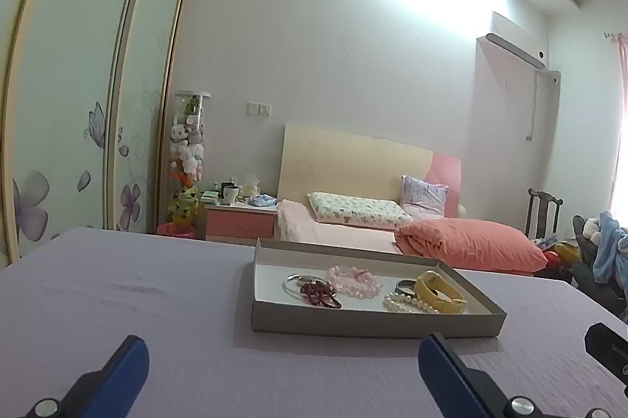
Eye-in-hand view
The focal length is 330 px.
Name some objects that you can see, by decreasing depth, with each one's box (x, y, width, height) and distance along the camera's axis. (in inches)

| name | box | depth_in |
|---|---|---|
| white patterned pillow | [400, 176, 48, 41] | 90.7 |
| wooden chair | [525, 188, 39, 51] | 83.9 |
| pink nightstand | [199, 203, 78, 42] | 82.1 |
| white patterned pillow | [308, 192, 106, 39] | 79.1 |
| white air conditioner | [484, 12, 63, 58] | 76.2 |
| pink pillow | [396, 218, 151, 55] | 50.6 |
| pink bead bracelet | [328, 266, 54, 33] | 18.5 |
| yellow bangle | [414, 271, 53, 43] | 18.0 |
| white pearl bracelet | [383, 293, 55, 21] | 16.8 |
| gray shallow box | [251, 240, 255, 98] | 12.7 |

